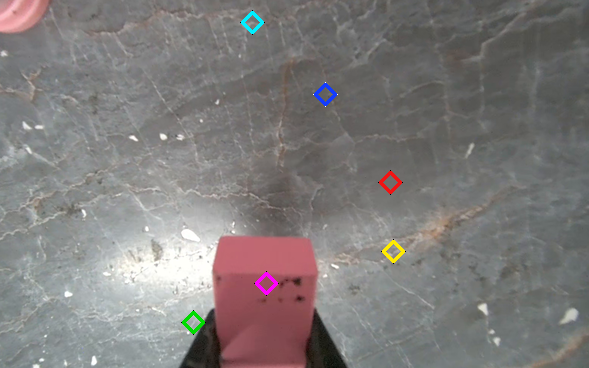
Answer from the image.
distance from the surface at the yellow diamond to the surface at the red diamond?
about 3.5 centimetres

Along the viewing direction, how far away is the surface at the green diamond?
about 13.8 centimetres

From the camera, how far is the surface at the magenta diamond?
about 7.0 centimetres

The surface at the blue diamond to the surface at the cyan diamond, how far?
about 4.0 centimetres

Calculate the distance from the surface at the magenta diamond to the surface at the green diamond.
about 9.5 centimetres

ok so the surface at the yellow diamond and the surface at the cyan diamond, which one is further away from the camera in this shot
the surface at the yellow diamond

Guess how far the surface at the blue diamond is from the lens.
about 10.8 centimetres

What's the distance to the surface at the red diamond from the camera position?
about 12.4 centimetres

